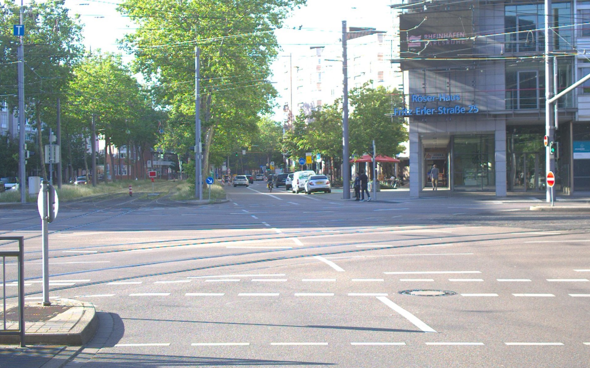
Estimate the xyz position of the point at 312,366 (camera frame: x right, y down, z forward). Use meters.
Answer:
(0.14, 1.46, 8.58)

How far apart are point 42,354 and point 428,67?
2168 inches

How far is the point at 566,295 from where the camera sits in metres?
13.7

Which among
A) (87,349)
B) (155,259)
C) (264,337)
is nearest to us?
(87,349)

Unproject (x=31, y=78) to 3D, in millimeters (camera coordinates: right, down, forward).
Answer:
(-15101, -6003, 60909)

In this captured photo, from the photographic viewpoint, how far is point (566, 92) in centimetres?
5719

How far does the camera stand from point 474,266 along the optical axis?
17.6 m

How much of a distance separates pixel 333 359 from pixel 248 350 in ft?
2.69

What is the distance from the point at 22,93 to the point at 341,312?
198 feet

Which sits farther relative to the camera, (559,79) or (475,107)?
(475,107)

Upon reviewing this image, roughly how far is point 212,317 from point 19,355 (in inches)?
114

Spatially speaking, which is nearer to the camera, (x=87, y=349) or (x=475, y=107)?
(x=87, y=349)

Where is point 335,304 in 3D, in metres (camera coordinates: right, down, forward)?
(0.48, 1.43, 12.67)

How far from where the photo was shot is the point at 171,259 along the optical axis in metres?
19.8

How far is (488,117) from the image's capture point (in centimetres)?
6246

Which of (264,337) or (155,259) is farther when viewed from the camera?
(155,259)

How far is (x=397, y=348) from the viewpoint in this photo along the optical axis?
9522mm

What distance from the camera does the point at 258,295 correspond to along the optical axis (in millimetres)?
13650

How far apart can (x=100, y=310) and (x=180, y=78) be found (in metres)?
66.6

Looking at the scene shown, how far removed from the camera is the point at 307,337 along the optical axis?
10197 mm

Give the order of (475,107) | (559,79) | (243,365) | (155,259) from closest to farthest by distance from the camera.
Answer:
(243,365) → (155,259) → (559,79) → (475,107)

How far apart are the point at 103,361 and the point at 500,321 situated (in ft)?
14.8

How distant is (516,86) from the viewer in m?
62.1
